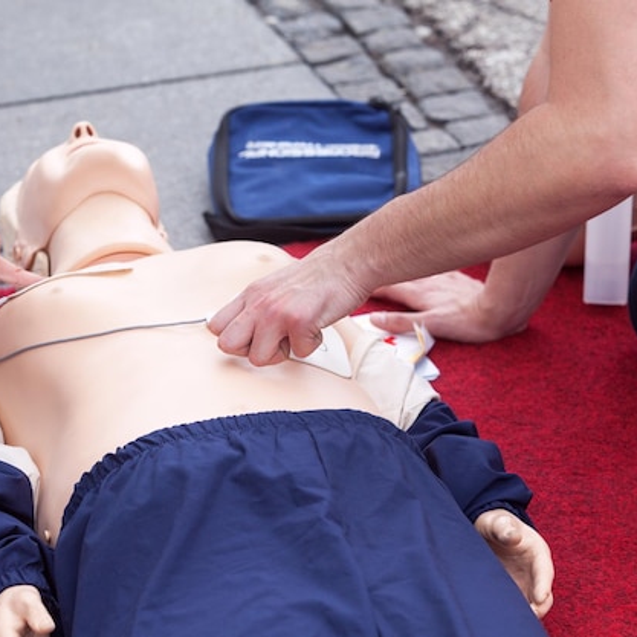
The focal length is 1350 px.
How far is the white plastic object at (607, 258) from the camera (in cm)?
268.9
